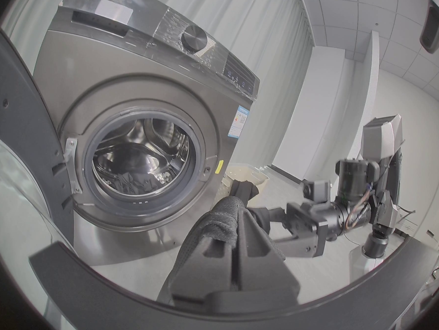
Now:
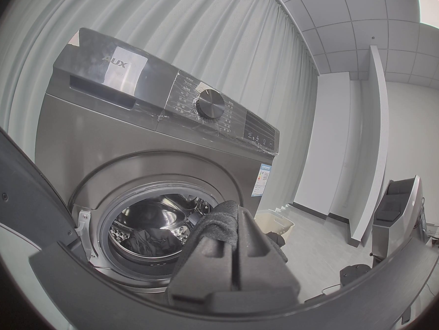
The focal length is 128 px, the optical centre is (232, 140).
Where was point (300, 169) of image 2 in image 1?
[281, 133]
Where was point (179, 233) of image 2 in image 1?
[161, 178]
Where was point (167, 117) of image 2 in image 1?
[154, 44]
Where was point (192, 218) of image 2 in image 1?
[174, 163]
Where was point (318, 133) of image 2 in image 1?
[303, 102]
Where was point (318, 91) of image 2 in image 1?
[310, 62]
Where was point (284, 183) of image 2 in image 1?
[264, 144]
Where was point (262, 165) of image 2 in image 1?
[240, 107]
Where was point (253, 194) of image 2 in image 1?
[229, 134]
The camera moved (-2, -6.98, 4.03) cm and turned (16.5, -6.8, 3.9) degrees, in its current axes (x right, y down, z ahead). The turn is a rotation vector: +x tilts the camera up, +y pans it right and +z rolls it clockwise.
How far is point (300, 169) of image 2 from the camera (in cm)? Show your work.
Same point in image 1: (281, 133)
Lens distortion: too large to triangulate
Estimated depth ≈ 214.9 cm
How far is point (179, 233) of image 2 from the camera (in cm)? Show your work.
Same point in image 1: (161, 178)
Lens distortion: too large to triangulate
Estimated depth ≈ 49.8 cm
